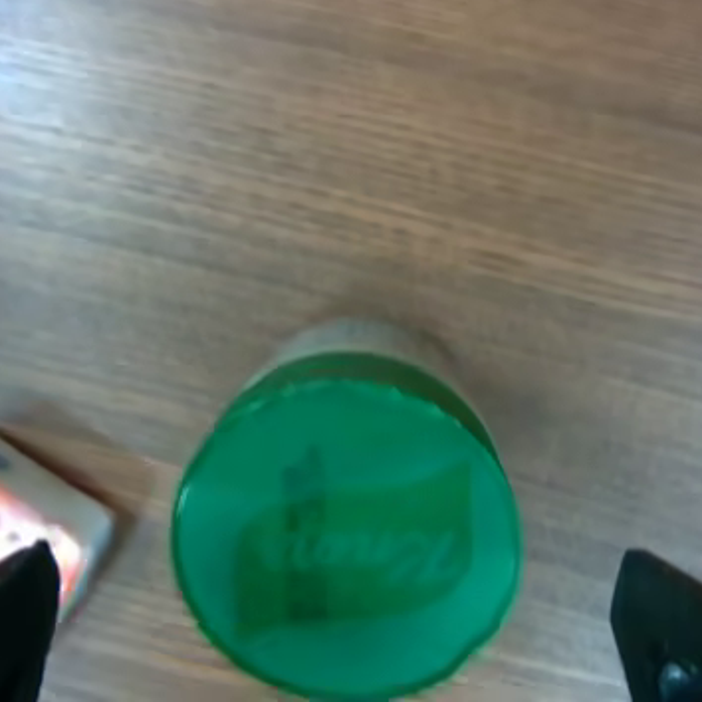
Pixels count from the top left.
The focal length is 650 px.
The green-lidded jar seen at (x=346, y=534) — how far ahead of the fingertips along the approach axis?
16 millimetres

How far to the side of the end effector does the green-lidded jar seen at (x=346, y=534) lie?
2 millimetres right

